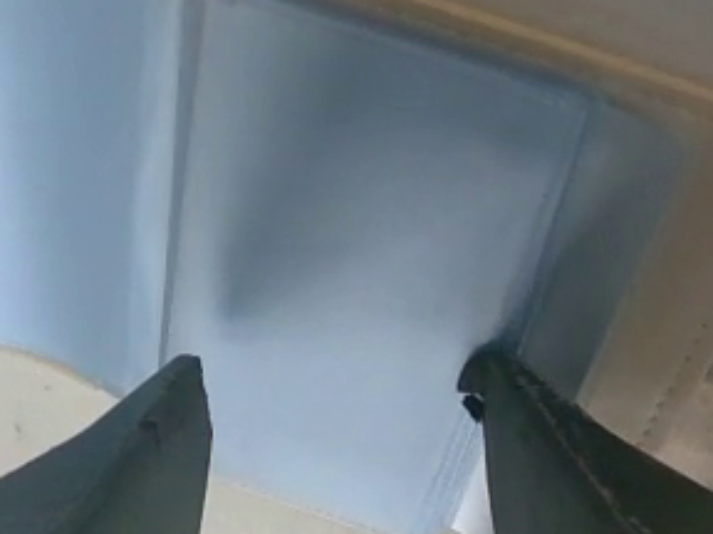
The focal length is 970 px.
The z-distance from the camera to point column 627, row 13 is 120 mm.
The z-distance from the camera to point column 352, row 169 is 140 mm.
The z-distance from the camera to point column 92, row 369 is 188 mm.
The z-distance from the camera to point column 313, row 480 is 178 mm.
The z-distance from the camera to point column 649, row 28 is 119 mm.
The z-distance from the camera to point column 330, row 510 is 182 mm.
